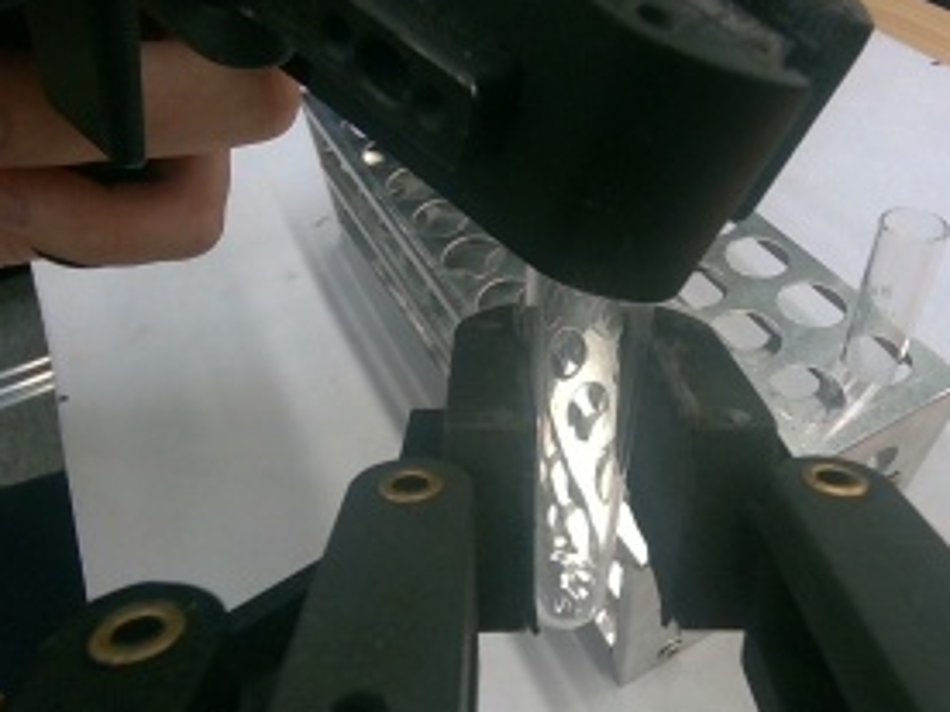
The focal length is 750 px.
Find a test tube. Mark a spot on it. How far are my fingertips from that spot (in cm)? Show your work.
Where the fingertips would meet: at (581, 435), depth ≈ 11.2 cm
Test tube: at (910, 239), depth ≈ 16.8 cm
Ahead = object depth - fingertip depth = 16.8 - 11.2 = 5.6 cm
Right of the fingertips ≈ 7.9 cm
Down from the fingertips ≈ -4.0 cm
Total distance = √(ahead² + right² + down²) = √(5.6² + 7.9² + (-4.0)²) = 10.5 cm
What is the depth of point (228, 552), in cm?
24.8
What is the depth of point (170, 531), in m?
0.255
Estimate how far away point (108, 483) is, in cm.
27.0
